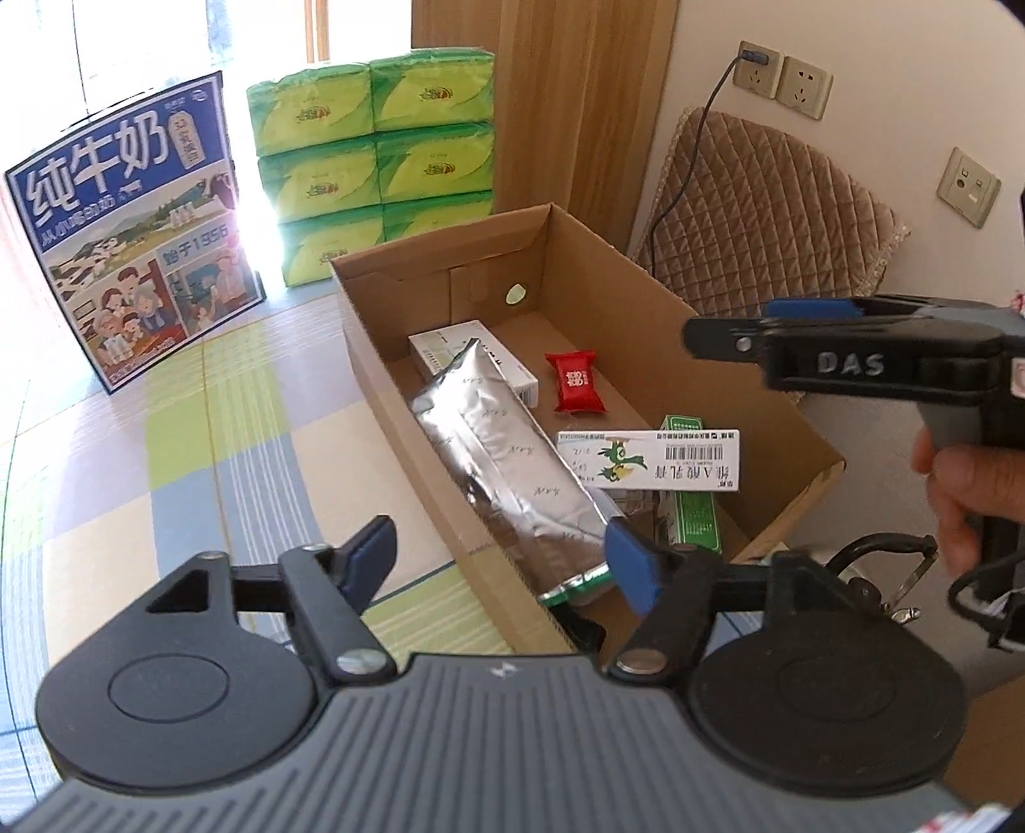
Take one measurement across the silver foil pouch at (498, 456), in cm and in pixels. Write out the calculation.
True size: about 17.7 cm
Opposite edges: (439, 373), (594, 589)
Size in pixels = sqrt((594 - 439)^2 + (589 - 373)^2) = 266 px
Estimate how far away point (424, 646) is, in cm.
28.8
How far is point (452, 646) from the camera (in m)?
0.290
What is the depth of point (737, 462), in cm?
26.9
